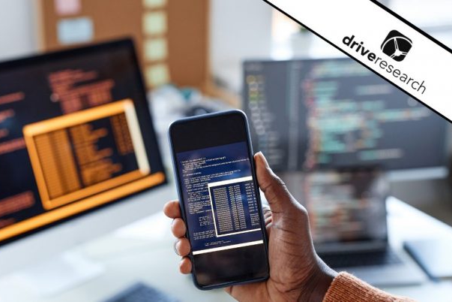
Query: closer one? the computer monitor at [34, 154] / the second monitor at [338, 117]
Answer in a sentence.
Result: In the depth comparison of the computer monitor at [34, 154] and the second monitor at [338, 117], the closer one is the computer monitor.
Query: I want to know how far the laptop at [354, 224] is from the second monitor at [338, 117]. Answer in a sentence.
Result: The actual distance between the laptop at [354, 224] and the second monitor at [338, 117] is close to 0.30m.
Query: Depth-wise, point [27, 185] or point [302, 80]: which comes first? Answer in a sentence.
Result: Measured from the camera, the closer of point [27, 185] and point [302, 80] is point [27, 185].
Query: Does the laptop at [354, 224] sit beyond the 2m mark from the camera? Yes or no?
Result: yes
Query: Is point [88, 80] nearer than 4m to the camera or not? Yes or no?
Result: yes
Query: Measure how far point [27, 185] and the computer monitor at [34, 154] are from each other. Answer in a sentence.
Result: As the crow flies, point [27, 185] to the computer monitor at [34, 154] is 0.07m.
